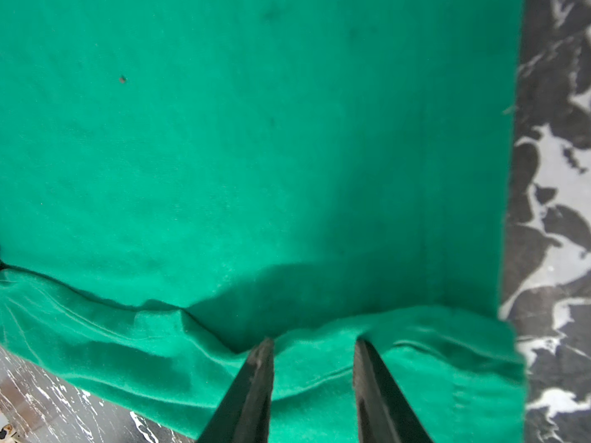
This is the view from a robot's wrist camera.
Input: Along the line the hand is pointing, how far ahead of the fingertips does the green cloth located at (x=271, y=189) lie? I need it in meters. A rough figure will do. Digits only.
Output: 0.03
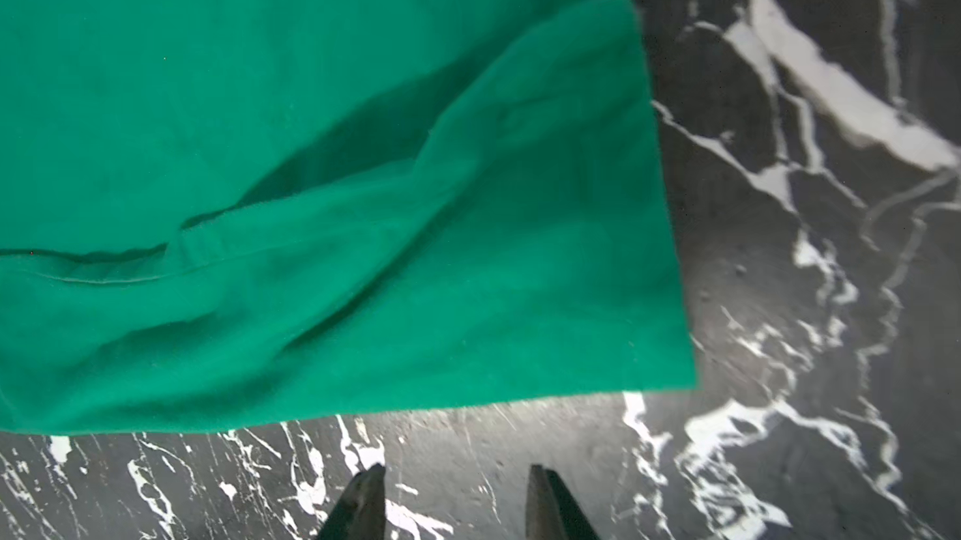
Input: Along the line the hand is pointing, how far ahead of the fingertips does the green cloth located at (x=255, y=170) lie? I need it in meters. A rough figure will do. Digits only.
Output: 0.10
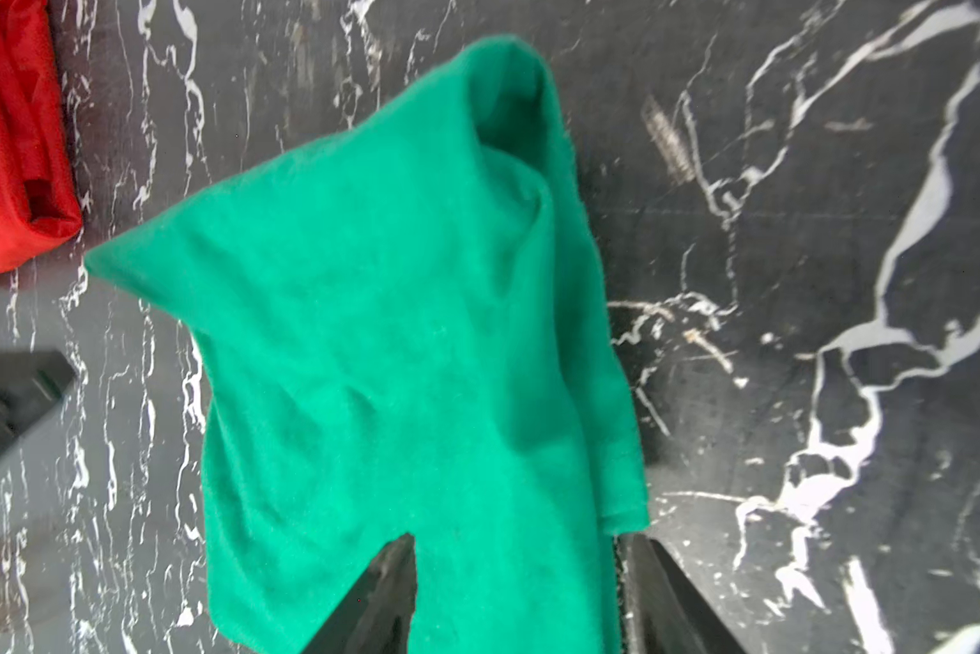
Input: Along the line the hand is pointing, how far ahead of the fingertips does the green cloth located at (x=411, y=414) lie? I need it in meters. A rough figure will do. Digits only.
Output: 0.07
